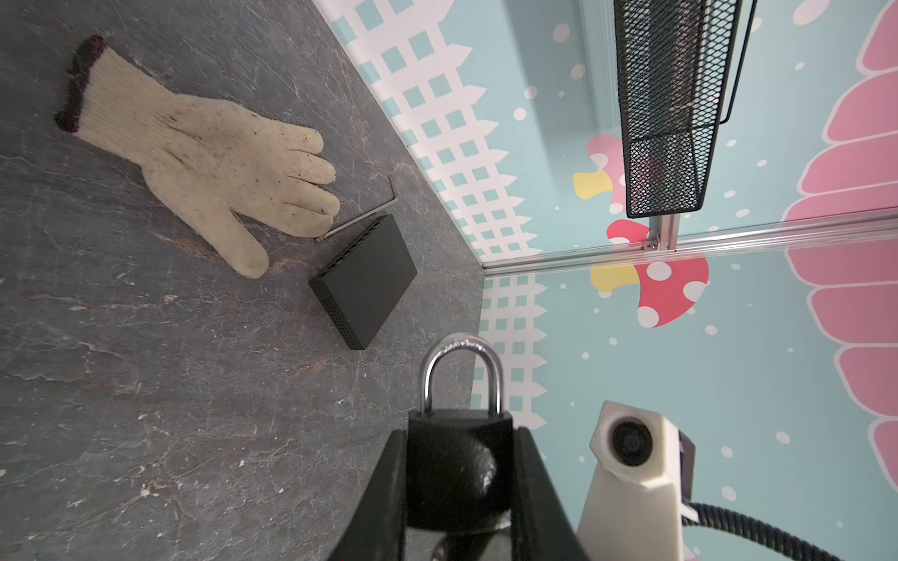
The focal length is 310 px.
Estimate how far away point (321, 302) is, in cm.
36.2
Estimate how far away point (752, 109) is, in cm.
47.2
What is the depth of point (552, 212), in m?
0.71
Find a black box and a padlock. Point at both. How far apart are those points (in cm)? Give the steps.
Black box: at (360, 287), depth ≈ 38.8 cm
Padlock: at (459, 456), depth ≈ 8.0 cm
Offset in the image plane ≈ 12.1 cm
Depth offset = 38.8 - 8.0 = 30.8 cm
Straight-line distance = √(offset in the image plane² + depth offset²) = √(12.1² + 30.8²) = 33.1 cm
